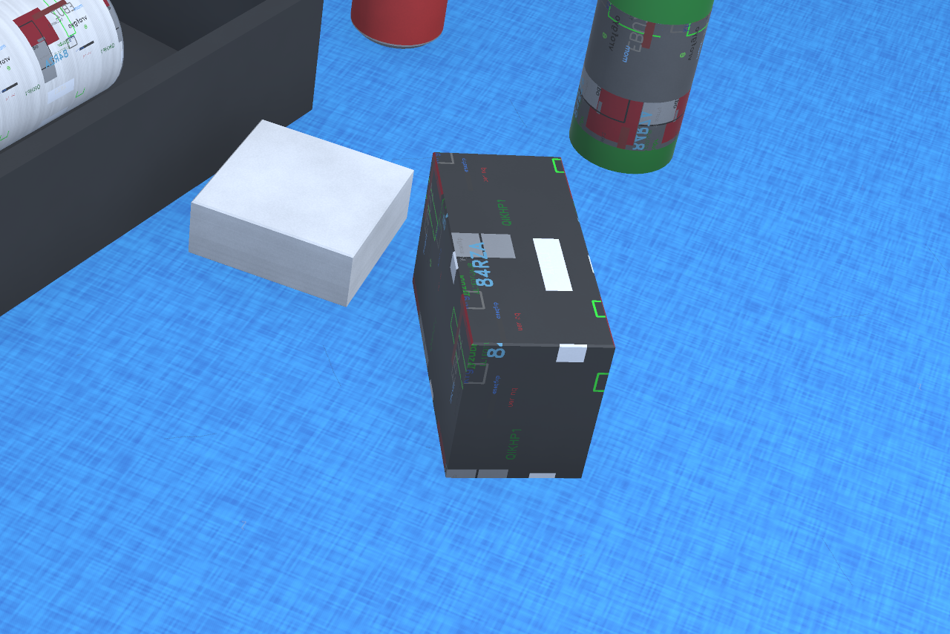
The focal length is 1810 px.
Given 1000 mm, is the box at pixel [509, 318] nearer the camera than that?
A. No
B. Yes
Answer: B.
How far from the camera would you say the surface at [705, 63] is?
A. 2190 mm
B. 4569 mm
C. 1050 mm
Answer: C.
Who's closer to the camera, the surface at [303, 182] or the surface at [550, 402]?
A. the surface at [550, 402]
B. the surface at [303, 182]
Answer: A.
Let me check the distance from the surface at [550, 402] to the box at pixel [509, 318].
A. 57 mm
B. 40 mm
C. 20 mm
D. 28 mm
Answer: B.
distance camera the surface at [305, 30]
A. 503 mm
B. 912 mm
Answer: B.
